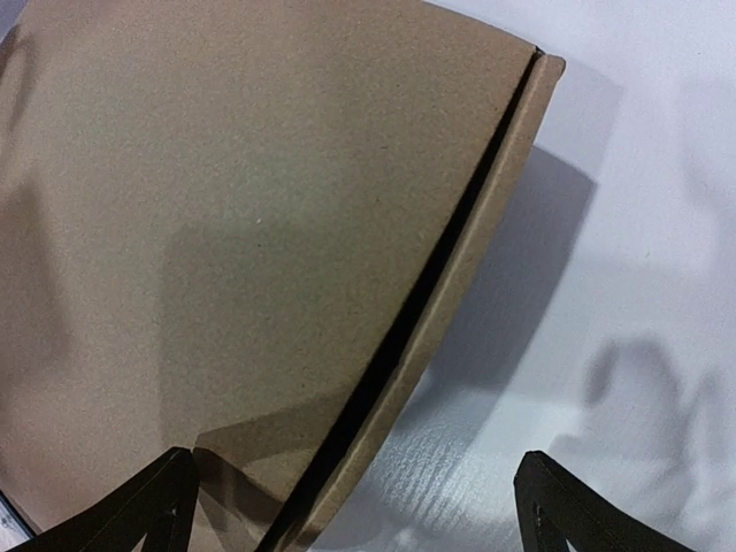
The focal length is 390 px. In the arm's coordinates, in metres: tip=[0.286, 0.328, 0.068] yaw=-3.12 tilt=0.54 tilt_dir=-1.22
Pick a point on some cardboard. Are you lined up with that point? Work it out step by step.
Cardboard: at (269, 184)
Where the gripper would land: (359, 476)
Gap right in the picture ≈ -0.017 m
Gap up in the picture ≈ 0.073 m
Picture right, in the arm's axes = (cos(yaw), sin(yaw)) = (cos(-3.12), sin(-3.12)) = (-1.000, -0.022)
Picture up, in the arm's axes = (-sin(yaw), cos(yaw)) = (0.022, -1.000)
Move = gap right × picture right + gap up × picture up = -0.017 × (-1.000, -0.022) + 0.073 × (0.022, -1.000) = (0.019, -0.073) m
Target = tip + move = (0.286, 0.328) + (0.019, -0.073) = (0.305, 0.255) m
Distance to move = √(0.019² + (-0.073)²) = 0.075 m
Lined up (within 0.02 m)? 0.075 ≥ 0.02, so no
